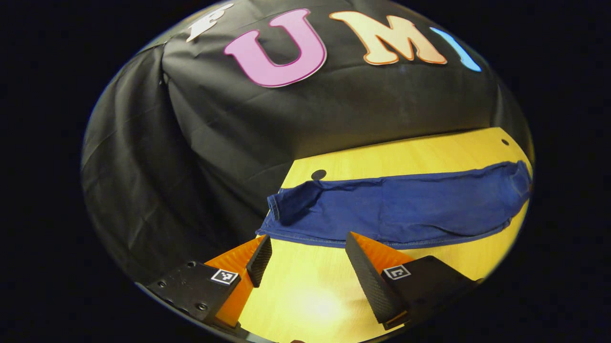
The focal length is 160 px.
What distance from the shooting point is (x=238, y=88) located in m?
0.425

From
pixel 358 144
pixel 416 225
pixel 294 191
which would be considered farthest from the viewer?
pixel 358 144

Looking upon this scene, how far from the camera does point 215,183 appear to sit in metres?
0.687

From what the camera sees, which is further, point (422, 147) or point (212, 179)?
point (212, 179)

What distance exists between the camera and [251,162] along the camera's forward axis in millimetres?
627

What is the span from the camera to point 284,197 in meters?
0.355

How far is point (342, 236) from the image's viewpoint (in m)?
0.290

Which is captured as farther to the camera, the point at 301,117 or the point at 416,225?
the point at 301,117

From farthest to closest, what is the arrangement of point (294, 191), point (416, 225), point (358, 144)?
point (358, 144) > point (294, 191) > point (416, 225)

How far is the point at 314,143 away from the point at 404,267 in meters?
0.521

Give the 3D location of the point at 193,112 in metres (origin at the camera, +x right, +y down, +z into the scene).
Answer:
(-0.507, -0.321, 0.501)

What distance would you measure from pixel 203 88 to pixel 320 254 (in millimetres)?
760

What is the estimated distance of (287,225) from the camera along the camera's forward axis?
381 mm

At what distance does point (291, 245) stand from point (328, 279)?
0.437ft

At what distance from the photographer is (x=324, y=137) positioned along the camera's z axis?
0.522 metres

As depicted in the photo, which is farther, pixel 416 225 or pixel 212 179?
pixel 212 179

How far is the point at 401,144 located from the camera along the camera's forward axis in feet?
1.487

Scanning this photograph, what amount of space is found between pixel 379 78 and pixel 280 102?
325mm

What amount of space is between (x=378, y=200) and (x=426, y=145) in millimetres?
304

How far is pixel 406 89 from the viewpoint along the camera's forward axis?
0.318 m

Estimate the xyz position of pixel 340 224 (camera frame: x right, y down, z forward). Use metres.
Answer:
(0.080, 0.129, 0.321)

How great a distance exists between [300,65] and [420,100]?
15.65 inches

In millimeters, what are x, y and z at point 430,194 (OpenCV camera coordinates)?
(292, 54, 262)
